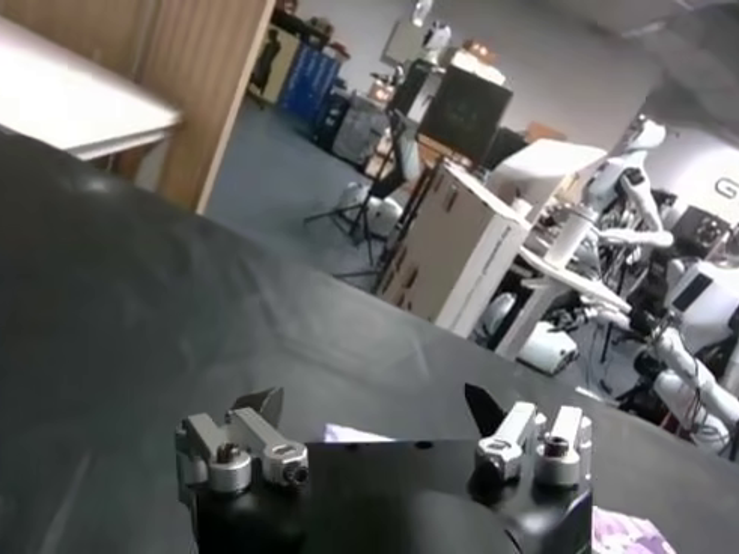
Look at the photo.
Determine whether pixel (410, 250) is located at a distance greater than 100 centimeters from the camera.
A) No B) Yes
B) Yes
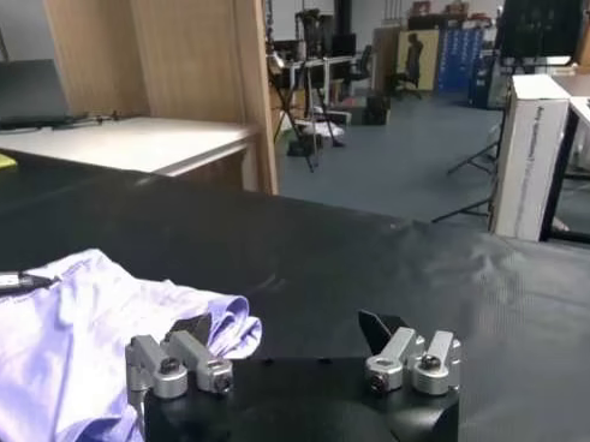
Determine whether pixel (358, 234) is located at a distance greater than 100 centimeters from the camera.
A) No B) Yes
A) No
